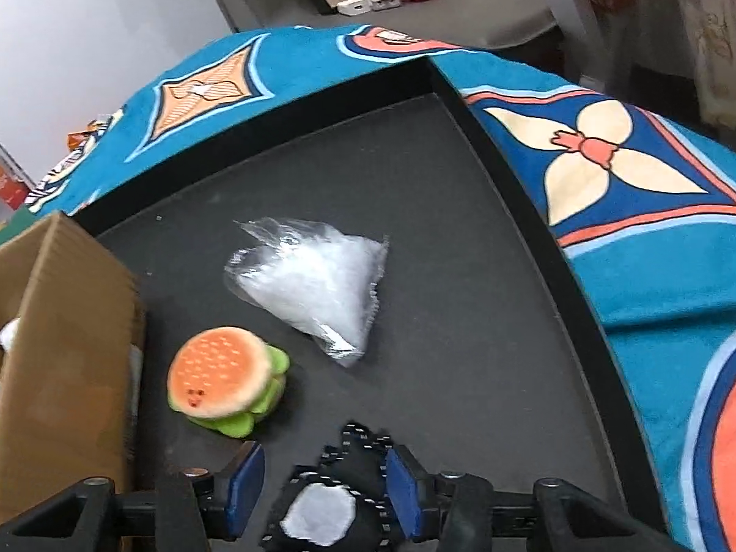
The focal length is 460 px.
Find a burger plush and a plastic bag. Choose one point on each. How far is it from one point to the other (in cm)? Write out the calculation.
Burger plush: at (224, 377), depth: about 19.2 cm
Plastic bag: at (312, 275), depth: about 19.6 cm
Gap across the image: about 5.8 cm
Depth gap = 19.6 - 19.2 = 0.4 cm
Total distance = sqrt(gap across the image^2 + depth gap^2) = sqrt(5.8^2 + 0.4^2) = 5.8 cm
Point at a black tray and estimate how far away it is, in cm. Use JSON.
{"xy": [489, 368], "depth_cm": 18.7}
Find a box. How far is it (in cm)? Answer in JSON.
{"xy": [65, 377], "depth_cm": 18.2}
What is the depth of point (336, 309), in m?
0.194
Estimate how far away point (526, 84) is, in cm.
26.4
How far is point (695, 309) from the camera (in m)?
0.156
